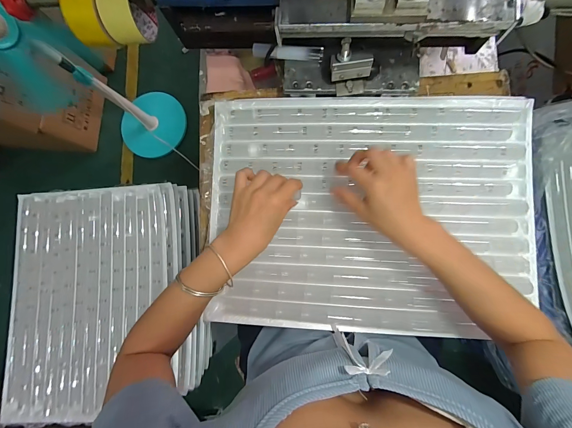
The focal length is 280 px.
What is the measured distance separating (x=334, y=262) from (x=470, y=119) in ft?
0.923

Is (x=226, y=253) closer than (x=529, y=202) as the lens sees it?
Yes

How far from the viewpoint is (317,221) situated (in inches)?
16.29

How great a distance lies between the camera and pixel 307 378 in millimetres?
223

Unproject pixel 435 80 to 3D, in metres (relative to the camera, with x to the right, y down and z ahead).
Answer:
(0.240, -0.215, 0.448)

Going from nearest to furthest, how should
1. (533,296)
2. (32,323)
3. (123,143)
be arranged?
(533,296) < (32,323) < (123,143)

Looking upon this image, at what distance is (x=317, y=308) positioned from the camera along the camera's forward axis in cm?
40.1

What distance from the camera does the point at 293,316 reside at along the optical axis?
0.403m

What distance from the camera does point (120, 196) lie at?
584mm

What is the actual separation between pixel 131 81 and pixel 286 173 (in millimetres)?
1142

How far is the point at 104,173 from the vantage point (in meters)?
1.168

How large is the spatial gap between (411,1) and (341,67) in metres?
0.109

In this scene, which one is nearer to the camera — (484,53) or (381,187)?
(381,187)

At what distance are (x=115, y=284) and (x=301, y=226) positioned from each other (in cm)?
42.1

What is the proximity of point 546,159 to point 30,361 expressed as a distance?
1.140m

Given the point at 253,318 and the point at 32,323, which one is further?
the point at 32,323

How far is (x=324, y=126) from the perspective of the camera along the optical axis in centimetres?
42.0

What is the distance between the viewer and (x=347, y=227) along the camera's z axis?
404 millimetres

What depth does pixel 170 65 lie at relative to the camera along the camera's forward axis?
46.49 inches

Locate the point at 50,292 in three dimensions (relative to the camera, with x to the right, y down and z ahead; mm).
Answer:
(-484, 162, 569)

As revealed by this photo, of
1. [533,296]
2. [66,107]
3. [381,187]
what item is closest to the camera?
[381,187]

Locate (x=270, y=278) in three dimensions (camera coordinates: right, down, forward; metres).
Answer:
(-0.023, 0.096, 0.409)

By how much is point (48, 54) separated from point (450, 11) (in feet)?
2.947
